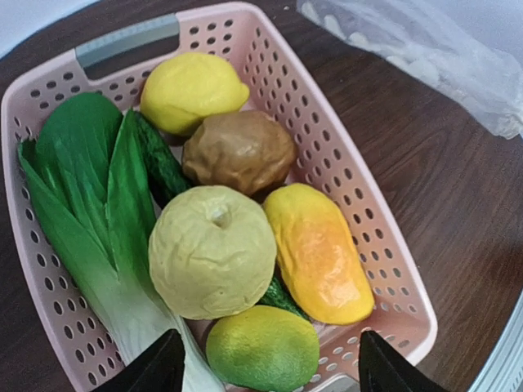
the yellow fruit at (193,86) left-right offset from the fingertips: left: 5.6cm
approach-axis distance from the fingertips to the yellow fruit at (193,86): 13.4cm
the pink basket at (237,32) horizontal side vs hand: left
